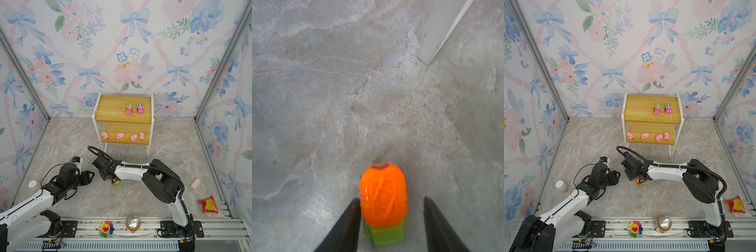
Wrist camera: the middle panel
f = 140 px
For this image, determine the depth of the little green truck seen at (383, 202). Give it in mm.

73

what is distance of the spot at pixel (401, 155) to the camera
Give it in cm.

11.0

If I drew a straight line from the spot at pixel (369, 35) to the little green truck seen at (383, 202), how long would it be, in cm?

12.0

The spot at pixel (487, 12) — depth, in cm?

12.3

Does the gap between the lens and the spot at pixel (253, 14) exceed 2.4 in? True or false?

True

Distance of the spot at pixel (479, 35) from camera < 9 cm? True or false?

False

